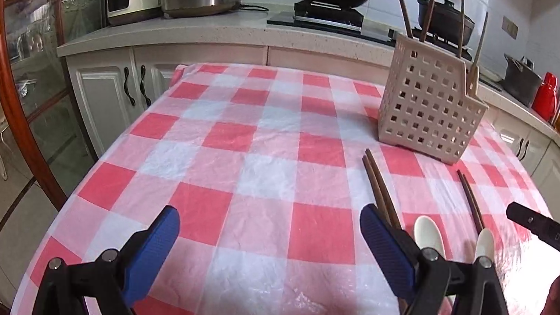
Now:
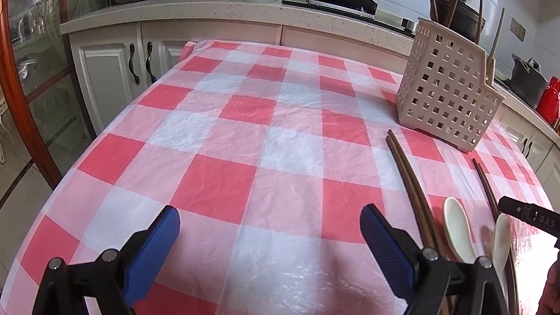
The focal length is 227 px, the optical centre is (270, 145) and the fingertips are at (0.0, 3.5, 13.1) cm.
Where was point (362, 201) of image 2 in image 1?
[331, 223]
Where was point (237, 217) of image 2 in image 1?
[213, 240]
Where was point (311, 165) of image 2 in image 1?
[284, 190]
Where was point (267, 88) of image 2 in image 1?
[249, 114]
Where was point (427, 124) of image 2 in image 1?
[407, 140]
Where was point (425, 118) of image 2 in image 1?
[405, 134]
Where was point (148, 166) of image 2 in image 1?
[139, 193]
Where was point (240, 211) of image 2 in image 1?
[216, 234]
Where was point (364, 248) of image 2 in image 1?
[328, 268]
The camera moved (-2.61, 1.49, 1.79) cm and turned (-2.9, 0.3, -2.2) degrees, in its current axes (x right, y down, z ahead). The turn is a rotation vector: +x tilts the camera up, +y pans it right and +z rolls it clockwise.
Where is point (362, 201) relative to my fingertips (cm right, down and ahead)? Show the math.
Same point in image 1: (331, 223)
Lens distortion: too large to triangulate
Estimated depth ≈ 17.2 cm
Right of the camera ≈ 7.6 cm
Down from the camera ≈ 4.6 cm
Offset = (right, down, depth) - fingertips = (7.6, 4.6, 17.2) - (0.0, 3.5, 13.1) = (7.6, 1.1, 4.1) cm
Would closing now pinch that exact spot? no
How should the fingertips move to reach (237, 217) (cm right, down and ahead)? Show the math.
Same point in image 1: (213, 240)
Lens distortion: too large to triangulate
Estimated depth ≈ 15.2 cm
Right of the camera ≈ -2.3 cm
Down from the camera ≈ 5.0 cm
Offset = (right, down, depth) - fingertips = (-2.3, 5.0, 15.2) - (0.0, 3.5, 13.1) = (-2.3, 1.5, 2.1) cm
Would closing now pinch that exact spot? no
